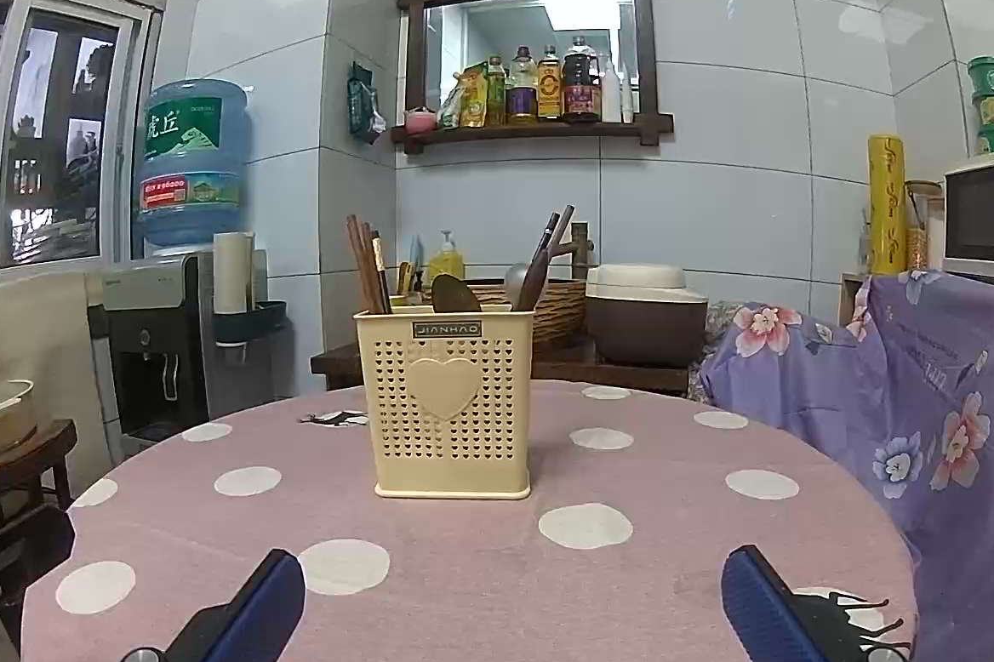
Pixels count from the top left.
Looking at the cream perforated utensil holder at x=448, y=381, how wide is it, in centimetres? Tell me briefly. About 13.2 cm.
